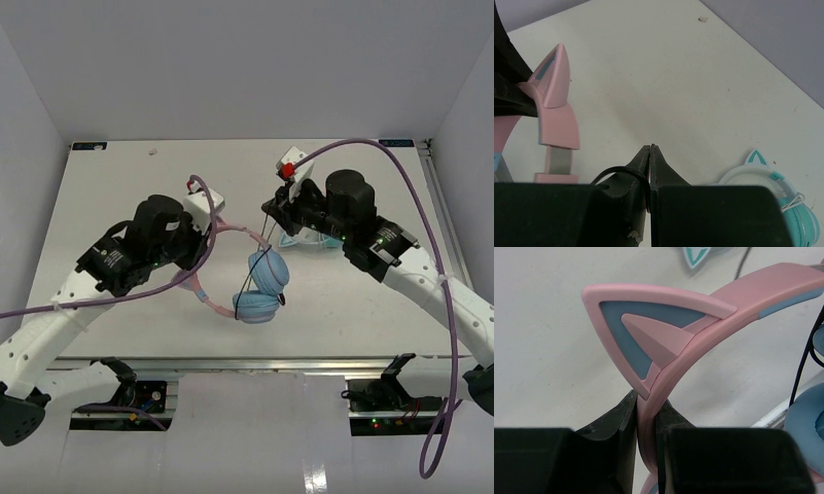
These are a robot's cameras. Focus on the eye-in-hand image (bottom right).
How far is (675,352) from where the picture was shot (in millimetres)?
84

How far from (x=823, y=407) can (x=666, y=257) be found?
35.3 centimetres

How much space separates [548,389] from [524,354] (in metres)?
0.086

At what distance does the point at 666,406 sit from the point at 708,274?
0.353 meters

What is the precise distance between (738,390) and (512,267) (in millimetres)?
498

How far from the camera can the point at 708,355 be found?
0.376 meters

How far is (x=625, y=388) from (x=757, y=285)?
0.322m

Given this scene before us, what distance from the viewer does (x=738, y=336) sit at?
1.229ft

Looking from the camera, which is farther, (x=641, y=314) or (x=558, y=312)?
(x=558, y=312)

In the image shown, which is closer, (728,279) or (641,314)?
(641,314)

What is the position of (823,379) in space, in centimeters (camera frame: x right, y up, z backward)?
(30.7, -1.4, -36.6)

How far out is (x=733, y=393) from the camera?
1.223 feet

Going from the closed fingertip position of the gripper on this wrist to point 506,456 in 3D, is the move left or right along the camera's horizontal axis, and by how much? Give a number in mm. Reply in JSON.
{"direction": "left", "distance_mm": 18}

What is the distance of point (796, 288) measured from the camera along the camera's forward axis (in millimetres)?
72

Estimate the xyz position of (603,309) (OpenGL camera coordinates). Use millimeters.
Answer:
(-18, 22, -72)

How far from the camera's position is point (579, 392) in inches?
15.15

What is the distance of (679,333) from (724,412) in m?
0.328

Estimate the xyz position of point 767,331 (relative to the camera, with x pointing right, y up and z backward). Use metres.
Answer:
(0.208, 0.076, -0.372)

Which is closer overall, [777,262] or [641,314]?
[641,314]

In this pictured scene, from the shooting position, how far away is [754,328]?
37.4 centimetres

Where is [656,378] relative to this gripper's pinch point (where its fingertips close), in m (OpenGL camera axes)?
(0.006, 0.014, 0.057)

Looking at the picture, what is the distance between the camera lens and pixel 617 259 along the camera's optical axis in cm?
38.8

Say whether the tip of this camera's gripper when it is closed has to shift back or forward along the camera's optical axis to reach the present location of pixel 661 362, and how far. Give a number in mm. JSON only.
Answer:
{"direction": "back", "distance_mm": 62}

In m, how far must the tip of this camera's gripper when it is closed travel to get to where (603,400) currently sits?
0.254

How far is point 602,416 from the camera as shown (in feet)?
0.313
